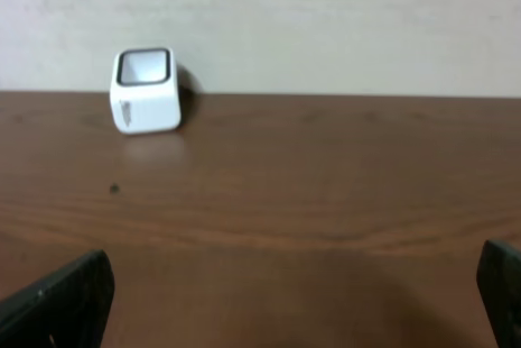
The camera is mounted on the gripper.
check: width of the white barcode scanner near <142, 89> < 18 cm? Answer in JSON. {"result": true}
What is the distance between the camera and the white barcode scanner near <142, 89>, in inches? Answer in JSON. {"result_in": 18.4}
